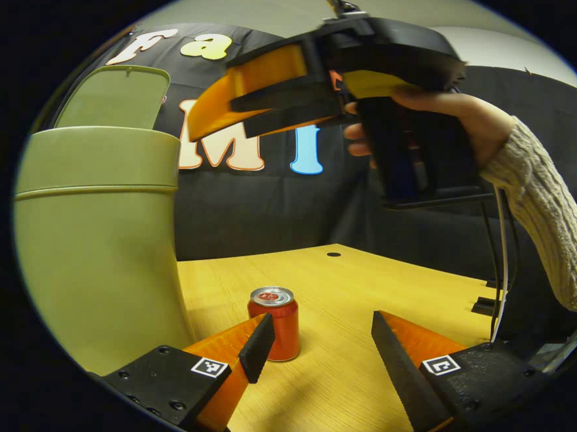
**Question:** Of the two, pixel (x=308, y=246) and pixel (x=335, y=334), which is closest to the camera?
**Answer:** Pixel (x=335, y=334)

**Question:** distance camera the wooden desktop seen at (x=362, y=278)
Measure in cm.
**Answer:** 50.9 cm

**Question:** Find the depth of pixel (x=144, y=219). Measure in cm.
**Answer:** 10.8 cm

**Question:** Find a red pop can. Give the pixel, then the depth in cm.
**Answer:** (x=279, y=321), 19.5 cm

